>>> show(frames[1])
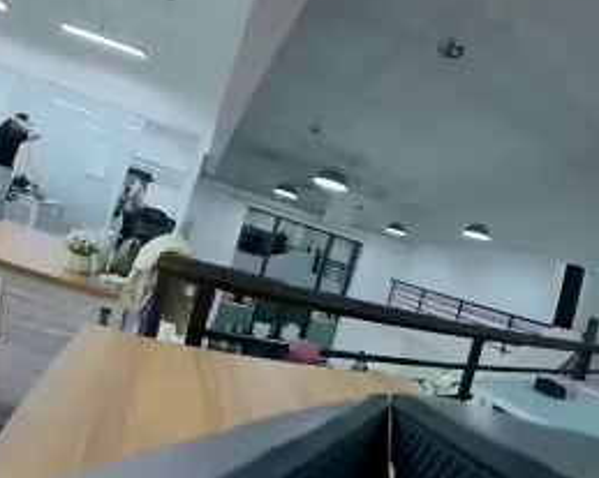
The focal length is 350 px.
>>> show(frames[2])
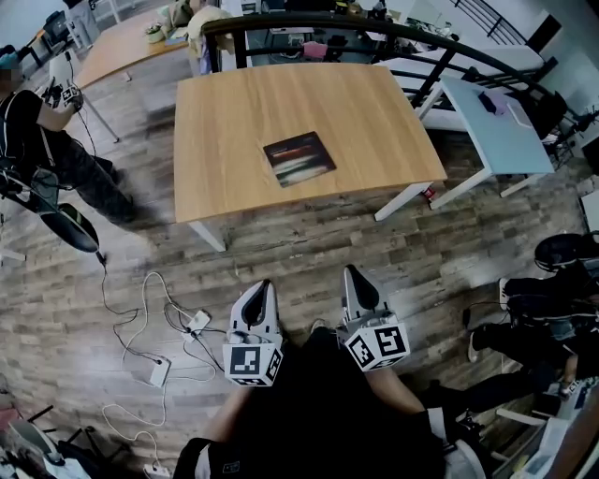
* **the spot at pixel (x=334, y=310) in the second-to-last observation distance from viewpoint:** 1.37 metres
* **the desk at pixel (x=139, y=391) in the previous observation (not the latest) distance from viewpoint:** 0.75 metres
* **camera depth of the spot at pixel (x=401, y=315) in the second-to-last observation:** 1.47 metres
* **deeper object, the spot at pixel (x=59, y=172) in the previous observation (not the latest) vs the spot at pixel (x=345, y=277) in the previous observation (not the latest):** The spot at pixel (x=345, y=277) in the previous observation (not the latest)
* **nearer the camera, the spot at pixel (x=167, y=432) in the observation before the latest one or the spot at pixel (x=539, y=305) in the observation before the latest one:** The spot at pixel (x=167, y=432) in the observation before the latest one
